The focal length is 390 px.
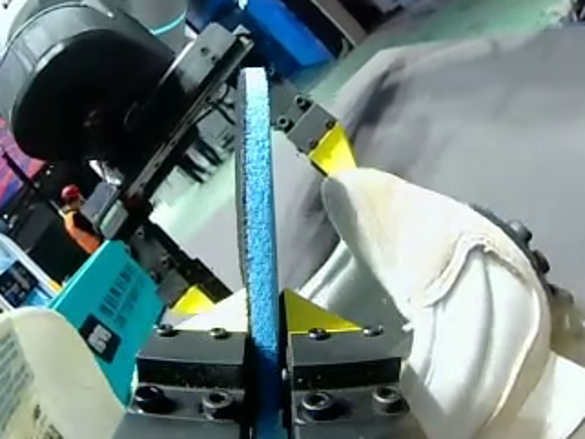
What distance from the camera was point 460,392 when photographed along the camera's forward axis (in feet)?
0.263

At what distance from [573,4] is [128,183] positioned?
234.8 cm

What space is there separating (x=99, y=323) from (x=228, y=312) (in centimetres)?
44.8

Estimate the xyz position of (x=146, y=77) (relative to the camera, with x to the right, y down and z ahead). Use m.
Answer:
(-0.065, -0.061, 0.153)

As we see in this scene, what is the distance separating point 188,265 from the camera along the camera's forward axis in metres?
0.193

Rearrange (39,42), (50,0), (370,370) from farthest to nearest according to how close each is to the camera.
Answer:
(50,0), (39,42), (370,370)

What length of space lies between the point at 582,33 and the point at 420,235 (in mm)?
299

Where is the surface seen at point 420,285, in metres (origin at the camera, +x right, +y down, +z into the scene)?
(0.031, 0.017, 0.090)

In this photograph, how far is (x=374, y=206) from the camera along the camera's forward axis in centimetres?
10.2

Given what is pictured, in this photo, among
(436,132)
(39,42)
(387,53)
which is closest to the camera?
(39,42)

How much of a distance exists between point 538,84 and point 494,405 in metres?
0.270

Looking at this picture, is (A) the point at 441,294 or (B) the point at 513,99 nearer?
(A) the point at 441,294

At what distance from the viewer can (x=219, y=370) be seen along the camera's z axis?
0.079 meters

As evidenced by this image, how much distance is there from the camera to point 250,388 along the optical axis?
3.35 inches

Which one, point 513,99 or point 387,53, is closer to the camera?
point 513,99

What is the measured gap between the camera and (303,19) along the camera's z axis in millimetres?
5340

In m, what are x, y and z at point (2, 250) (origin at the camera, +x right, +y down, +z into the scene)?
(-4.357, 0.684, 4.664)

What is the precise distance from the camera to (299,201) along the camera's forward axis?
50.1cm

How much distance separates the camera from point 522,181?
0.688 ft

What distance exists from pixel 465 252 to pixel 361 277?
0.052 meters

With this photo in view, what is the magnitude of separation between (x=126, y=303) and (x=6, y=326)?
476 millimetres

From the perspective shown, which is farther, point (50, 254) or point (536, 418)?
point (50, 254)

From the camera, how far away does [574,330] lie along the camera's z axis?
125 millimetres
